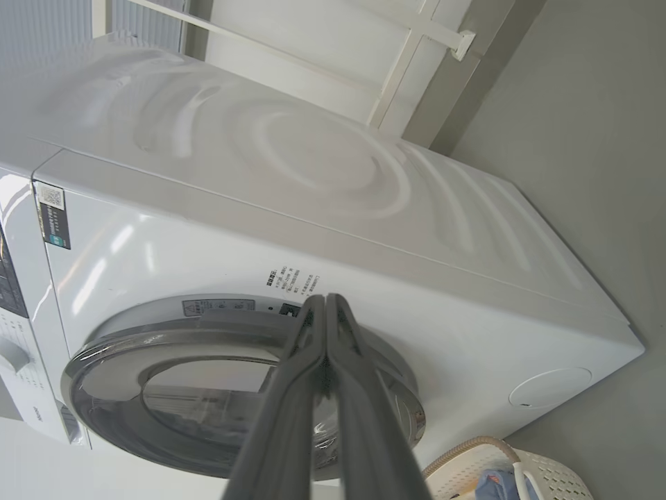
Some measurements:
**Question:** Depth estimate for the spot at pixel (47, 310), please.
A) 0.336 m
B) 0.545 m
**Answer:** A) 0.336 m

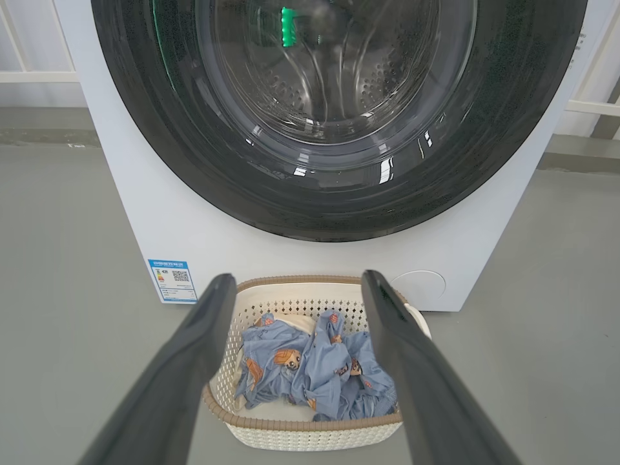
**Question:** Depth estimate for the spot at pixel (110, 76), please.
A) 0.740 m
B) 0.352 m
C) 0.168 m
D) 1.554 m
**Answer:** B) 0.352 m

